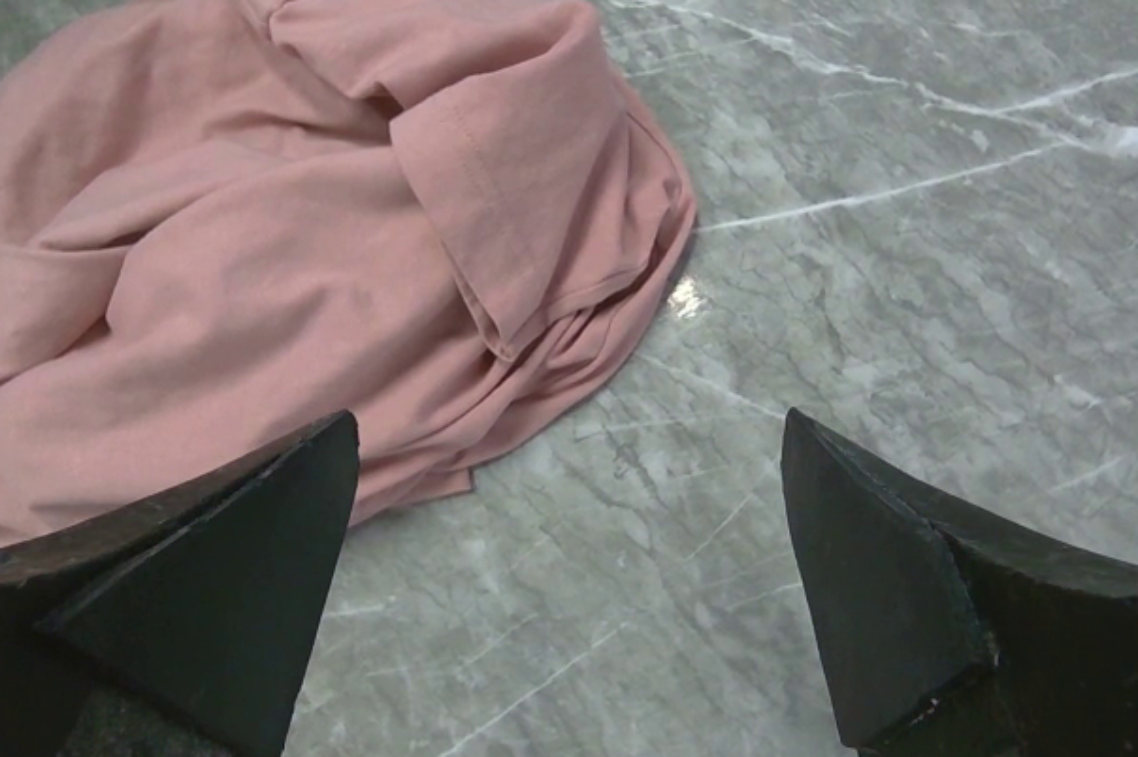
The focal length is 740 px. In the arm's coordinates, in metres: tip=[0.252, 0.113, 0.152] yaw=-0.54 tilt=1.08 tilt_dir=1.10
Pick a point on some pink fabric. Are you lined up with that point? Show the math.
Pink fabric: pixel (357, 174)
Going straight down, the gripper lands at: (630, 463)
Offset right in the image ≈ -0.086 m
Offset up in the image ≈ 0.095 m
Image right, in the arm's axes = (cos(yaw), sin(yaw)) = (cos(-0.54), sin(-0.54)) = (0.858, -0.514)
Image up, in the arm's axes = (-sin(yaw), cos(yaw)) = (0.514, 0.858)
Move = offset right × image right + offset up × image up = -0.086 × (0.858, -0.514) + 0.095 × (0.514, 0.858) = (-0.025, 0.126) m
Goal = tip + move = (0.252, 0.113) + (-0.025, 0.126) = (0.227, 0.239) m
Length of the move = √((-0.025)² + 0.126²) = 0.128 m
Lined up (within 0.02 m)? 0.128 ≥ 0.02, so no
